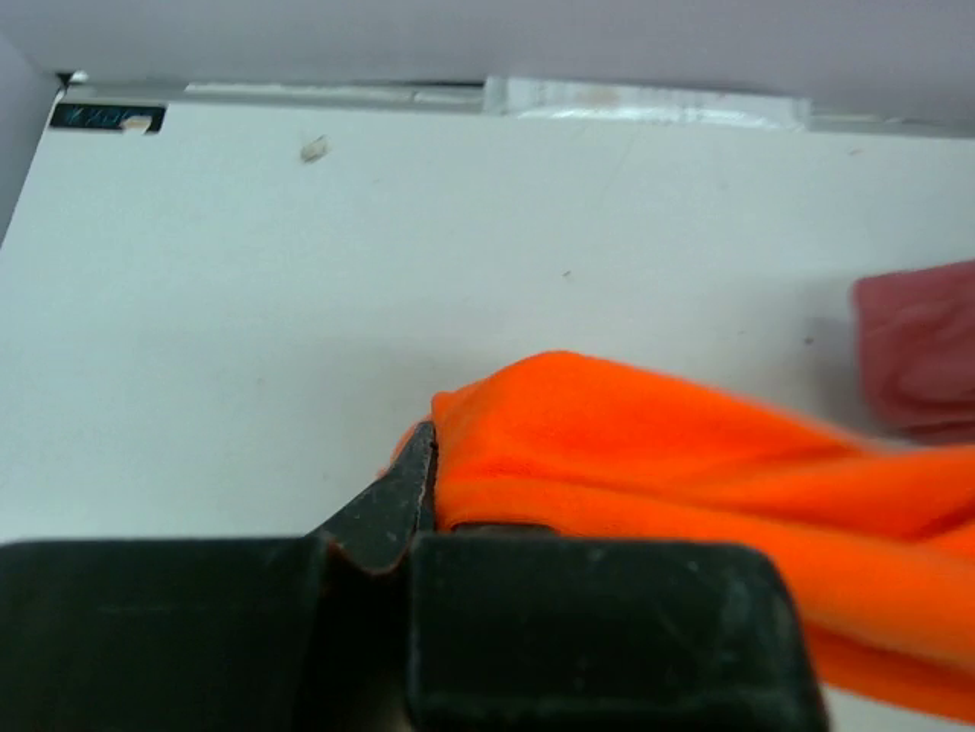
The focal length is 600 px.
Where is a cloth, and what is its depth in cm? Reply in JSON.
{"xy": [916, 313], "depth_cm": 42.4}
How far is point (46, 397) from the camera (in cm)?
48.6
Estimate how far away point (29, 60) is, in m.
0.594
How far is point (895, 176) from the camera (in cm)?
54.9
